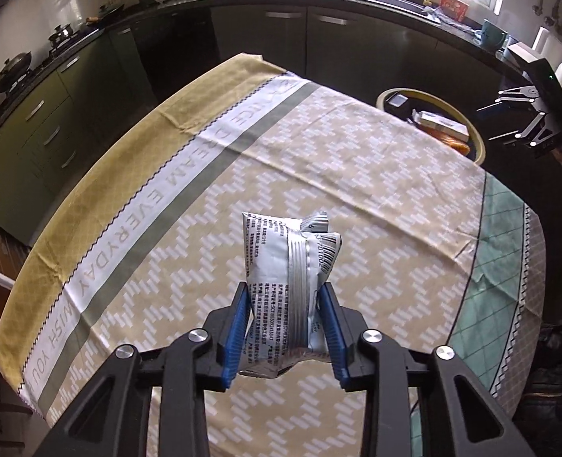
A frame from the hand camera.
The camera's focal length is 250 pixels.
The silver snack packet at (286, 247) lies at roughly 0.121 metres from the camera.
The distance from the camera to the bin at (419, 94) is 0.409 metres.
The patterned tablecloth at (366, 208) sits 0.223 metres from the camera.
Of pixel (357, 34) and pixel (378, 334), the camera is closer to pixel (378, 334).
In camera coordinates, pixel (402, 262) has a depth of 0.197 metres.
Between pixel (106, 117) and pixel (463, 317), the one that comes first in depth is pixel (463, 317).
